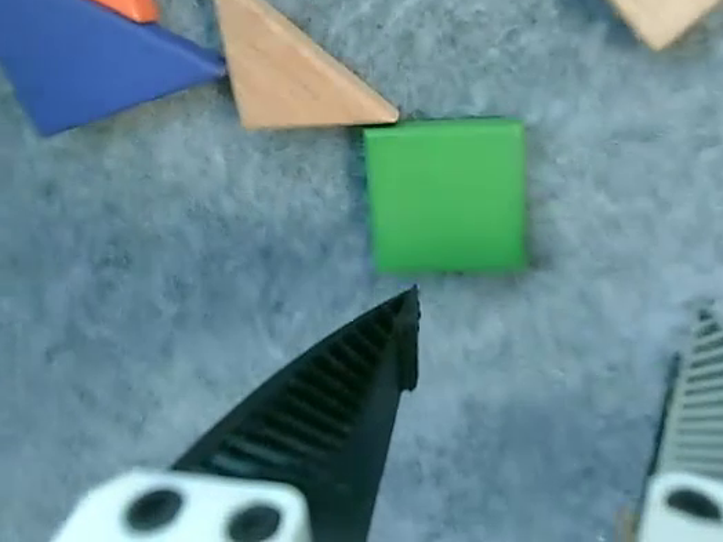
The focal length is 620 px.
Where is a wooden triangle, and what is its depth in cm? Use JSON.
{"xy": [283, 73], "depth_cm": 13.2}
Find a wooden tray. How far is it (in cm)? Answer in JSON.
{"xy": [662, 4], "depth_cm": 12.2}
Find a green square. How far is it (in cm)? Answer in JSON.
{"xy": [444, 195], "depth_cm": 14.0}
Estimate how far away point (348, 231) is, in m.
0.156
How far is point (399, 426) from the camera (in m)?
0.179
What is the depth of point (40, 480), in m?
0.196
